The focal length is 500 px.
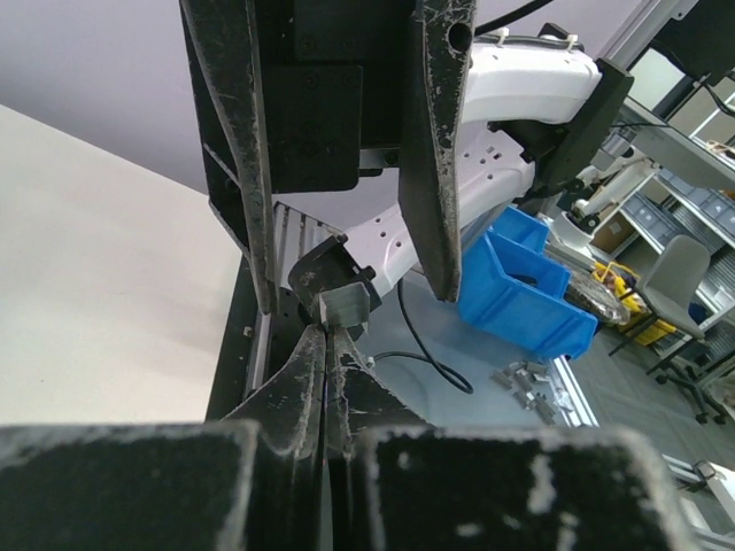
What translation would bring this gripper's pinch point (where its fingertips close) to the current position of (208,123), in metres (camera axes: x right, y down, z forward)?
(-0.043, -0.071, 0.019)

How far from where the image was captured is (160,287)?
1.737 feet

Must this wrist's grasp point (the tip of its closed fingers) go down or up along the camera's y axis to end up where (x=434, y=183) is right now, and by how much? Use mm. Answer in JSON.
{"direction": "up", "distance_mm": 46}

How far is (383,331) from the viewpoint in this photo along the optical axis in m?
0.697

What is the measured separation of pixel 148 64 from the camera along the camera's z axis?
645 millimetres

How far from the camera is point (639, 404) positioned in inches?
129.78

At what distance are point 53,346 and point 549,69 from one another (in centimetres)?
46.9

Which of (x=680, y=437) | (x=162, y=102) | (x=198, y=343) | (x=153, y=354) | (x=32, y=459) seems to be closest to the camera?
(x=32, y=459)

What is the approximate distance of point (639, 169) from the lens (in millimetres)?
1363

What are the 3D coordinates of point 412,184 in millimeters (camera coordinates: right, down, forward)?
(15, -31, 170)

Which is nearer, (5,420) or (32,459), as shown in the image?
(32,459)

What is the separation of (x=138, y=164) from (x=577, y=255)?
44.52 inches

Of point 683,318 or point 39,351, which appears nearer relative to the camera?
point 39,351

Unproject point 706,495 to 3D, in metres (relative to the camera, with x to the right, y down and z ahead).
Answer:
(0.555, 0.361, 0.842)

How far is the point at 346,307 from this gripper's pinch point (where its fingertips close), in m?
0.308

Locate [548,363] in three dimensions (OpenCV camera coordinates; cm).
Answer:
(31.4, 15.4, 88.5)

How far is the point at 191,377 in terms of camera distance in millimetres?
468

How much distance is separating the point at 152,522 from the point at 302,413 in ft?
0.174

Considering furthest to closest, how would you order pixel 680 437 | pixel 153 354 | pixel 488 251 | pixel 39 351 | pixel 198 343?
pixel 680 437, pixel 488 251, pixel 198 343, pixel 153 354, pixel 39 351

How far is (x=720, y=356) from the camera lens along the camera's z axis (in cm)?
399.6

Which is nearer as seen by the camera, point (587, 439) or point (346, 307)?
point (587, 439)

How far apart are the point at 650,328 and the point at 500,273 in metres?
3.778

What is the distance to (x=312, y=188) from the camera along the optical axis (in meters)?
0.200

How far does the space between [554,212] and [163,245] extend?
1.164 m

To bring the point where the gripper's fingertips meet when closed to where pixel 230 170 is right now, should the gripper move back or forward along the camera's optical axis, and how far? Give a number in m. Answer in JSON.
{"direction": "forward", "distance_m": 0.022}

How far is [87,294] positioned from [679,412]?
13.286 feet

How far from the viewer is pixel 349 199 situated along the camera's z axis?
31.49 inches
